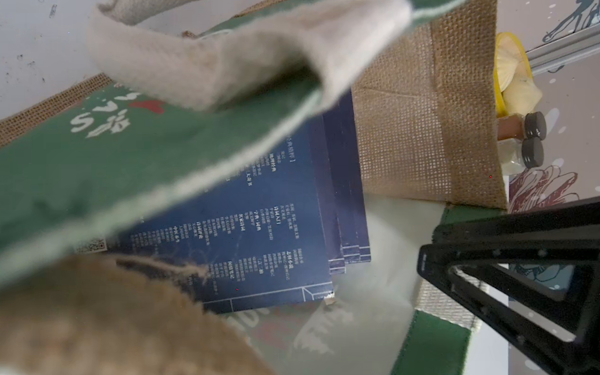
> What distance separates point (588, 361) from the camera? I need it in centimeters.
~13 cm
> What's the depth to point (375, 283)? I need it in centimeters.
~23 cm
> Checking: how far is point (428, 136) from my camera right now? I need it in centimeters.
~25 cm
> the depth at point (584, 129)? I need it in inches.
~31 in
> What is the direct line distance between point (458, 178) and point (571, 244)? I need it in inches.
~5 in
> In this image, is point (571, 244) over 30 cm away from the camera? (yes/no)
No
